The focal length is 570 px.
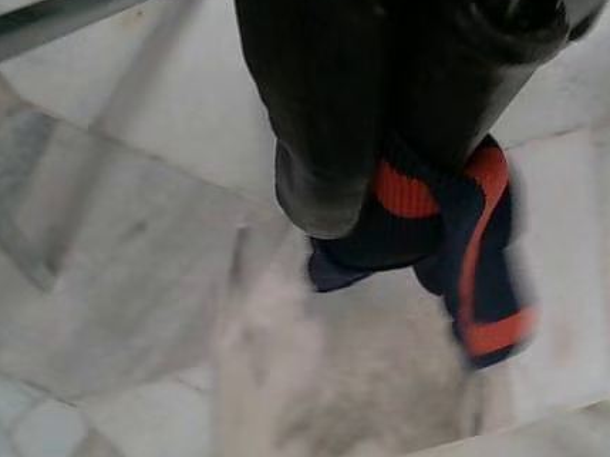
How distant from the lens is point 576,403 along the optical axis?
57.9 cm

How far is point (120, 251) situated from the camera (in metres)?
0.634

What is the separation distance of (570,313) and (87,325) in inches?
20.75

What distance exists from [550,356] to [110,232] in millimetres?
494

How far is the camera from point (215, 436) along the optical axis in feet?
2.085

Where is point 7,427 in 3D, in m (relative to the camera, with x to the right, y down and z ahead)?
(-0.337, 0.228, 0.666)

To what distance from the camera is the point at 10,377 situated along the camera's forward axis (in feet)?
2.166

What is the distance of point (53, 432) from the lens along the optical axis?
65.9cm

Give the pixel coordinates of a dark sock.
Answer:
(467, 255)

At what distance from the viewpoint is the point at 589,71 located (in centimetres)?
55.4

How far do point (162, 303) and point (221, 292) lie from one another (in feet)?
0.217

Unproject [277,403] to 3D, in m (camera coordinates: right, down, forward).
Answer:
(-0.029, 0.193, 0.624)

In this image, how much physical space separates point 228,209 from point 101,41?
0.700 ft

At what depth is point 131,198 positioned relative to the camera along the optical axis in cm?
62.7

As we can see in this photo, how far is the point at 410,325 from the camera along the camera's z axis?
0.599 m
